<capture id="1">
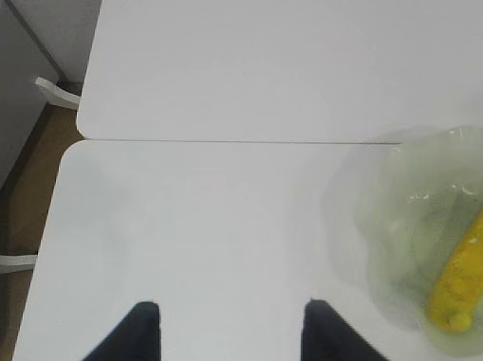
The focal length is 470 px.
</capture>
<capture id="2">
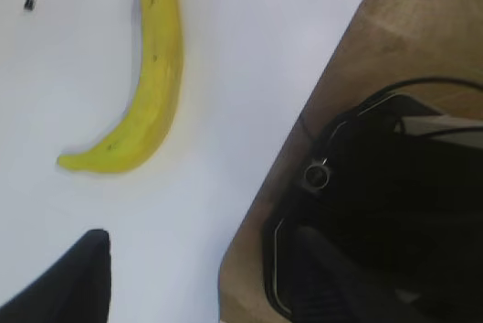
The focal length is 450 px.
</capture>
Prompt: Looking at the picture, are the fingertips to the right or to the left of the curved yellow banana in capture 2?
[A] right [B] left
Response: [A]

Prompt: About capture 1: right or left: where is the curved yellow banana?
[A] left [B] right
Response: [B]

